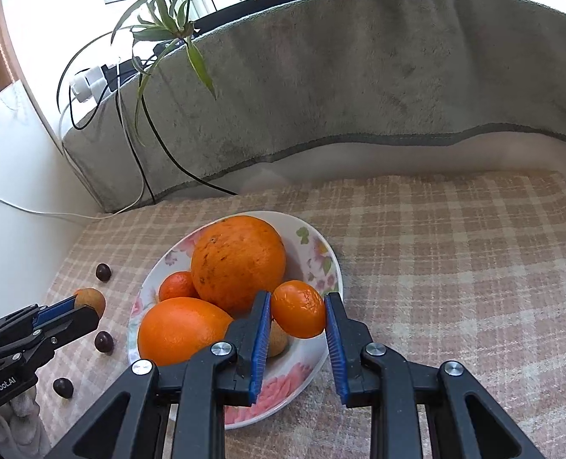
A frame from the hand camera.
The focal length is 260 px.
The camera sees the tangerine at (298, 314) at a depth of 4.3 inches.
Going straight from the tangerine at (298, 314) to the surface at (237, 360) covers 1.6 inches.
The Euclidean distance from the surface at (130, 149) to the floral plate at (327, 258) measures 13.7 inches.
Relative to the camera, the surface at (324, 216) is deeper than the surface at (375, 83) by 2.3 inches.
